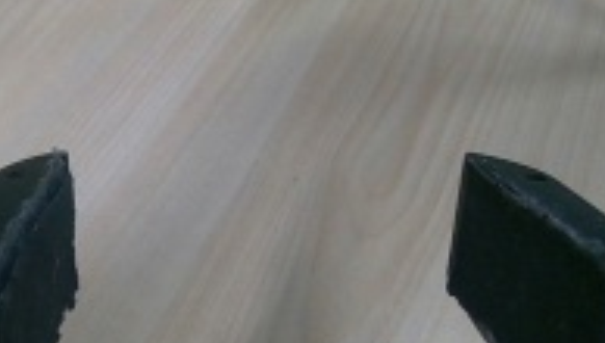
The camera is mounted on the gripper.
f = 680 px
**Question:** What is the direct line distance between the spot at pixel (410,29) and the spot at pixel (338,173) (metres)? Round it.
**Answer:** Roughly 0.07 m

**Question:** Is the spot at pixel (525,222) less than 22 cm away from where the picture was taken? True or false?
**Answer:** True

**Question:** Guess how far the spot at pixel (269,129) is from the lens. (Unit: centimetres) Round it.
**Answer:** Roughly 20 cm

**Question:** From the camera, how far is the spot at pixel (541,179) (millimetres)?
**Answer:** Roughly 98 mm

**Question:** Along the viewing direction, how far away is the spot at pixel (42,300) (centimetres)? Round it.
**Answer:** Roughly 8 cm

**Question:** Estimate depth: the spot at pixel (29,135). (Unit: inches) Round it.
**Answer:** Roughly 7 in

